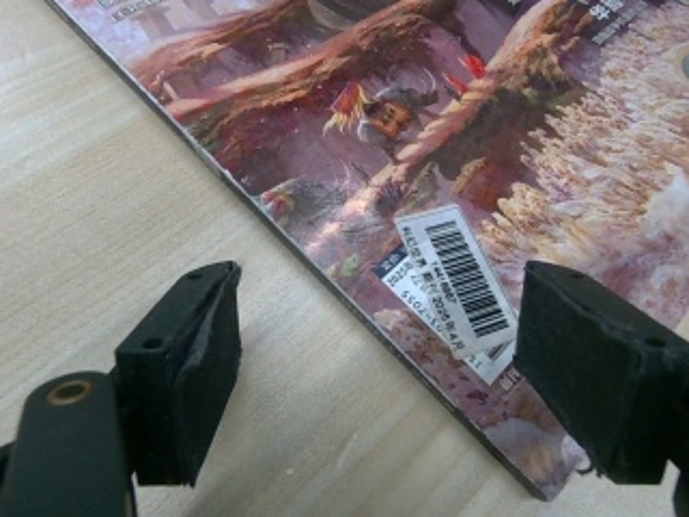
- the spot at (x=128, y=72) depth from viewpoint: 0.146m
- closer: the spot at (x=175, y=294) or the spot at (x=397, y=253): the spot at (x=175, y=294)
- range to the spot at (x=311, y=369): 0.114m
- farther from lens, the spot at (x=250, y=442) or the spot at (x=201, y=289): the spot at (x=250, y=442)
- estimated depth of the spot at (x=225, y=352): 0.086m
